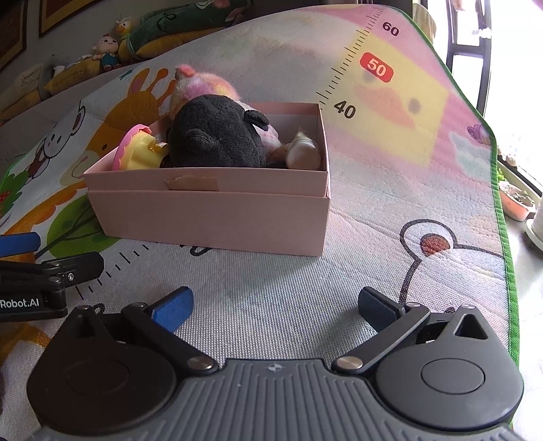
The z-distance from the camera to the pink cardboard box located at (217,221) is 17 cm.
Between point (436,137) and the black plush located at (214,136), the distance is 29 cm.
Weighing the black plush located at (214,136) against the pink-haired doll located at (204,87) for camera distance, the nearer is the black plush.
The beige bottle-like toy located at (305,153) is at a depth of 18 cm.
In this image, the depth of point (85,260) is roughly 13 cm.
From the camera's viewpoint, the farther of point (436,137) and point (344,283) is point (436,137).
